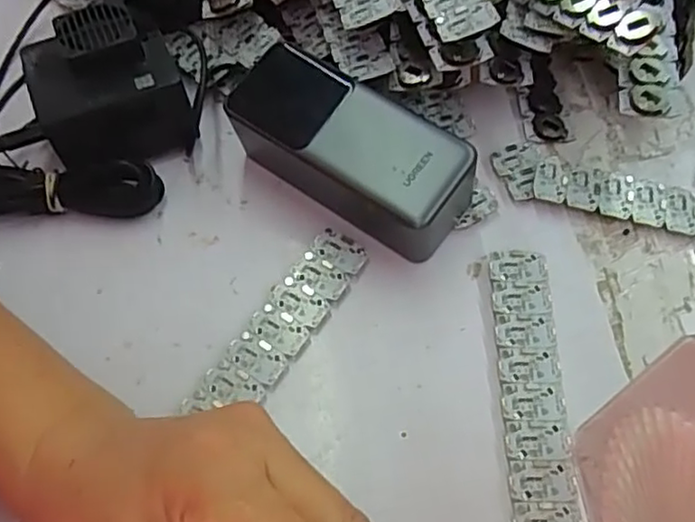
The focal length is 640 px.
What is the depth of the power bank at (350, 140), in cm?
34.1
